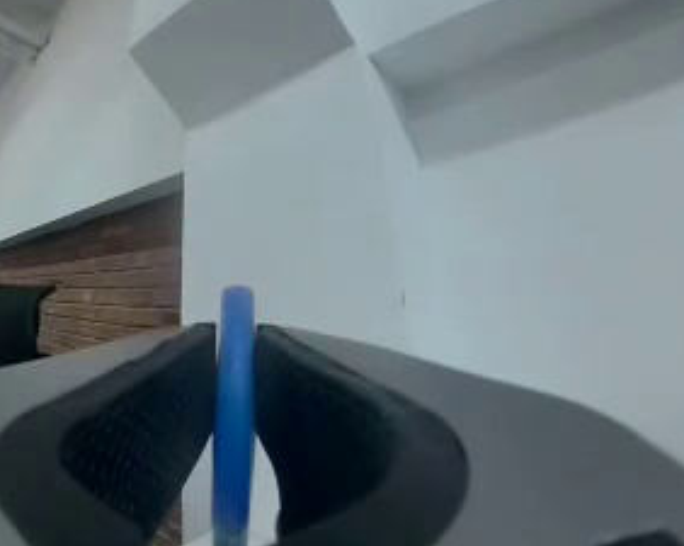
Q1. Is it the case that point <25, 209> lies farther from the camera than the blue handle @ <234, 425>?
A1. Yes

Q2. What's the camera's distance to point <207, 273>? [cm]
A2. It's about 60.6cm away.

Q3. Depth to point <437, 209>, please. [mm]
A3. It's about 612mm away.

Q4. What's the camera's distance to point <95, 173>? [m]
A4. The camera is 0.953m from point <95, 173>.

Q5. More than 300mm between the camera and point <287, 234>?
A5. Yes

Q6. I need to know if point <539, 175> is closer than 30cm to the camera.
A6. No

